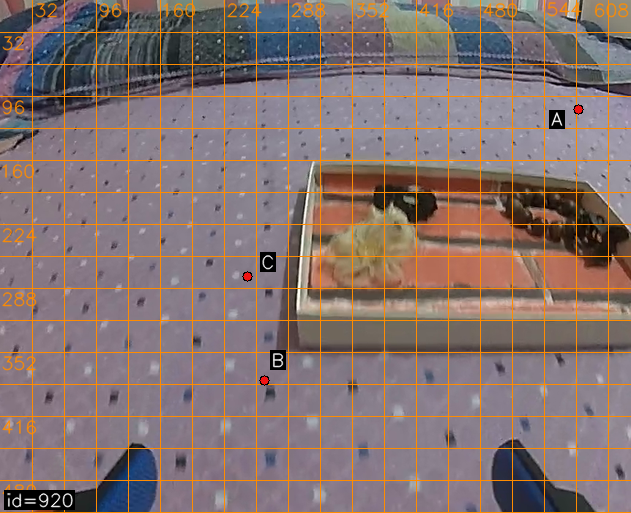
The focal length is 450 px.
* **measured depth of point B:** 0.286 metres
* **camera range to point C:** 0.379 metres
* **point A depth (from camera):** 0.850 metres
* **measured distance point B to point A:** 0.937 metres
